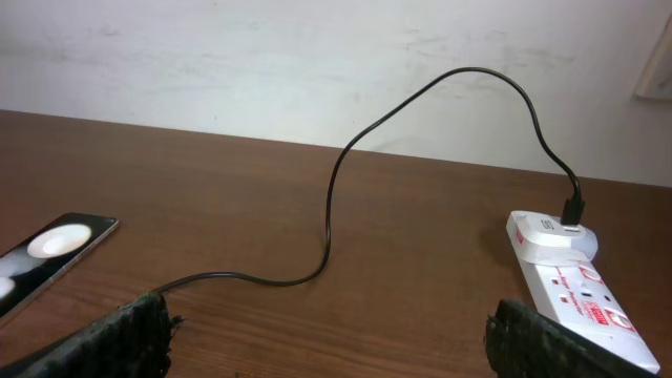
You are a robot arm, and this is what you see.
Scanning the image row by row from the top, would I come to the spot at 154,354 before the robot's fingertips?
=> No.
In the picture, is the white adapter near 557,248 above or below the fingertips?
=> Above.
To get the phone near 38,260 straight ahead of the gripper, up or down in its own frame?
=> Down.
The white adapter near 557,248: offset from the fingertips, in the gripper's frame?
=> Right: 21.4 cm, down: 11.6 cm, forward: 20.1 cm.
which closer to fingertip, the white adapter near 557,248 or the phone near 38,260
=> The white adapter.
